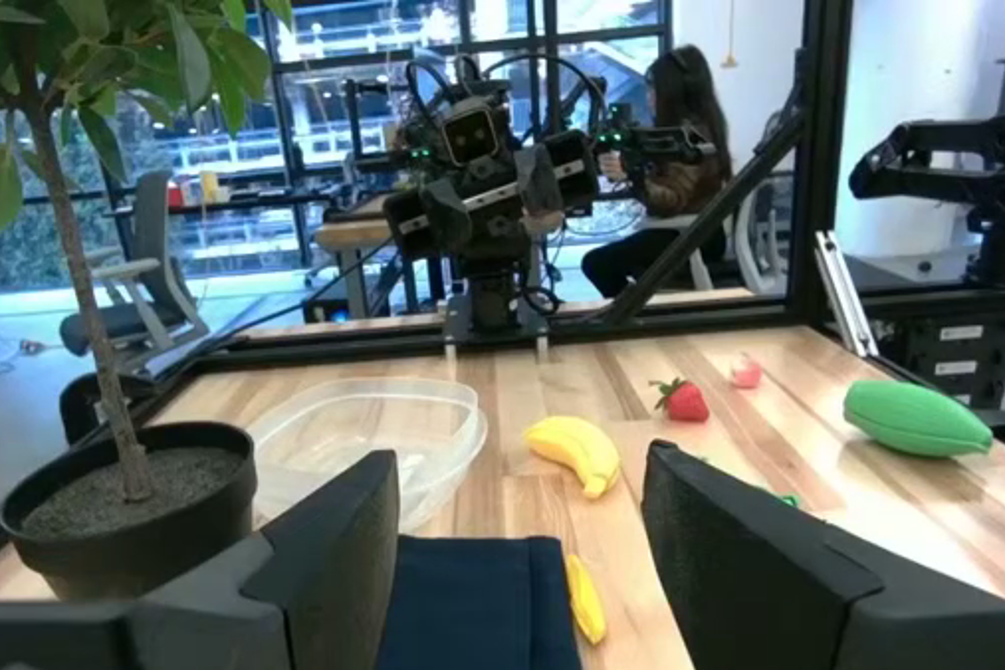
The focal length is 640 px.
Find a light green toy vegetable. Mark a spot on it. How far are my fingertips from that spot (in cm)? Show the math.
Where the fingertips would meet: at (515, 476), depth ≈ 11.0 cm
Light green toy vegetable: at (918, 423), depth ≈ 44.0 cm
Ahead = object depth − fingertip depth = 44.0 − 11.0 = 33.0 cm
Right of the fingertips ≈ 31.0 cm
Down from the fingertips ≈ 2.2 cm
Distance = √(ahead² + right² + down²) = √(33.0² + 31.0² + 2.2²) = 45.3 cm
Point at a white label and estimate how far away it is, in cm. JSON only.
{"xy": [954, 334], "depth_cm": 73.5}
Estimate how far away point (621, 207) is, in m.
2.393
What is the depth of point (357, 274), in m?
2.378
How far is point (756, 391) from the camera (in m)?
0.583
